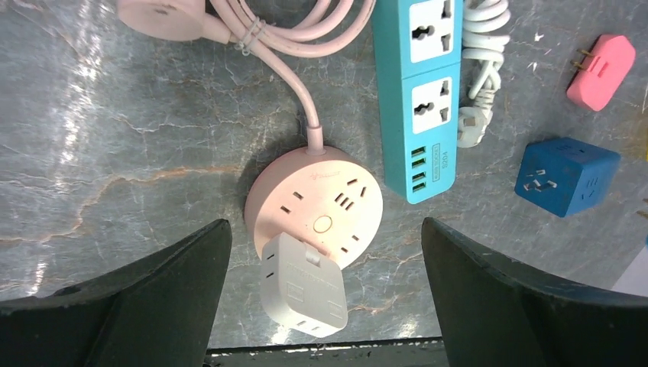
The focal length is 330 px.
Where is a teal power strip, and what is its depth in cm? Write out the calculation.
Position in the image: (428, 92)
Edges: (379, 102), (458, 102)
Size in the image = 458 - 379 = 79 px
Real size ~ 5.6 cm
Distance from the camera = focal length * real size / size in the image = 330 * 5.6 / 79 = 23.4 cm
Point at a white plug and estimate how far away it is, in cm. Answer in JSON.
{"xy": [302, 287], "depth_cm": 20.1}
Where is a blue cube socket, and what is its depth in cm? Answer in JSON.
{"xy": [565, 176], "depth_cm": 31.2}
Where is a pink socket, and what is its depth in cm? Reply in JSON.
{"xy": [317, 195], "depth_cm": 22.5}
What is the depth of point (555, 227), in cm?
45.1
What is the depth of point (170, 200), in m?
0.214
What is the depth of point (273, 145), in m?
0.227
